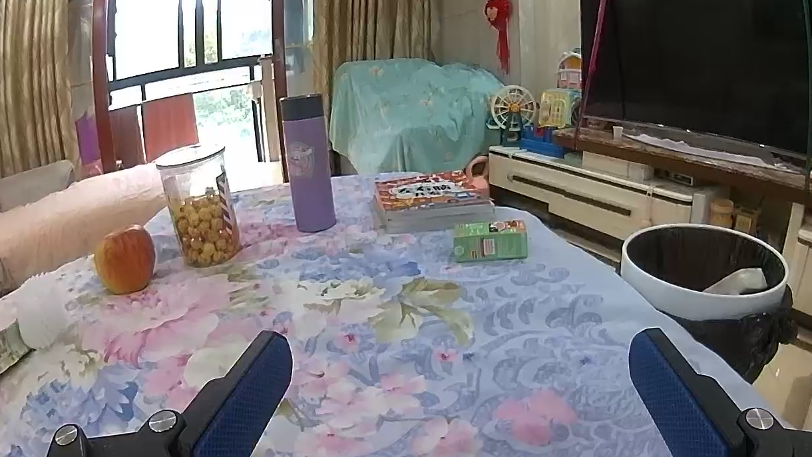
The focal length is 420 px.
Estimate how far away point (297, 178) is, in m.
0.54
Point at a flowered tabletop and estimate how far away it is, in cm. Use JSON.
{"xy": [389, 360], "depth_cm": 30.2}
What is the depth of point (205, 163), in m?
0.44
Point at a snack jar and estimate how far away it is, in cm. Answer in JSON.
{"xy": [199, 206], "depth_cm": 44.4}
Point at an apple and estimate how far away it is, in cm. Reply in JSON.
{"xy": [126, 260], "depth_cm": 37.2}
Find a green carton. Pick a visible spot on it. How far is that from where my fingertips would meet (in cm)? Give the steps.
Where the fingertips would meet: pixel (459, 326), depth ≈ 13.1 cm
Green carton: pixel (491, 241), depth ≈ 46.0 cm
Ahead = object depth - fingertip depth = 46.0 - 13.1 = 32.9 cm
Right of the fingertips ≈ 3.5 cm
Down from the fingertips ≈ -1.0 cm
Distance = √(ahead² + right² + down²) = √(32.9² + 3.5² + (-1.0)²) = 33.1 cm
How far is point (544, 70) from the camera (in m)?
2.10
